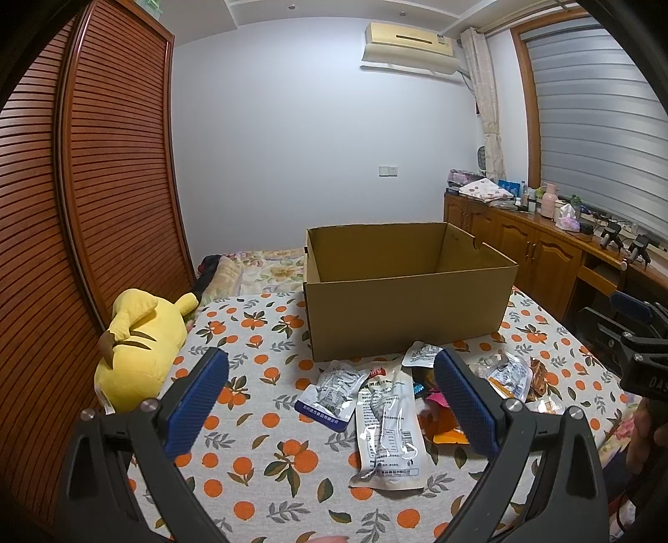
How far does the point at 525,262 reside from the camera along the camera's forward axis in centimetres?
131.2

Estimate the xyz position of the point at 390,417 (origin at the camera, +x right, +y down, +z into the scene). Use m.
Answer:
(0.057, 0.140, 0.223)

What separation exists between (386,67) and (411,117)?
530 millimetres

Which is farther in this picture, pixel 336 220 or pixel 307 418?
pixel 336 220

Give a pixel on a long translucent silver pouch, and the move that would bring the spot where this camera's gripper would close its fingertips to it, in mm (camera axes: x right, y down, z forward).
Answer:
(388,434), offset (53, 115, 77)

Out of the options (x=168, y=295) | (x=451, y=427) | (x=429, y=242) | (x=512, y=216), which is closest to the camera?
(x=451, y=427)

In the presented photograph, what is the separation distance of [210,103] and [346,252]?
2085 mm

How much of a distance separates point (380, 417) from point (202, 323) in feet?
1.153

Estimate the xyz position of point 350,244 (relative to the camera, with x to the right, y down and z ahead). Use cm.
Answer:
(3.5, -6.4, 50.9)

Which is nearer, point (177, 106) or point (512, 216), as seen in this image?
point (512, 216)

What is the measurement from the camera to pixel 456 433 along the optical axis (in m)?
0.201

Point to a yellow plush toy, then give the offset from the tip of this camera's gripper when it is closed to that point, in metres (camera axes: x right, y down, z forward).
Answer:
[137,342], offset (-0.439, 0.112, 0.312)

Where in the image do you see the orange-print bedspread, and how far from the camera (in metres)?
(259,468), 0.192 metres

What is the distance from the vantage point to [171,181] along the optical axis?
1.007 meters

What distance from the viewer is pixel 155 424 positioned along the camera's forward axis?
0.055 m

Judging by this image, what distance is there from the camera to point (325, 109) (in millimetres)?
1793

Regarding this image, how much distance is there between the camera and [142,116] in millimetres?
681

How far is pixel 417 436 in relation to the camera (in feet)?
0.669

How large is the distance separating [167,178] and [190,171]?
1063 millimetres

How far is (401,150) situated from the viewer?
201.9 centimetres
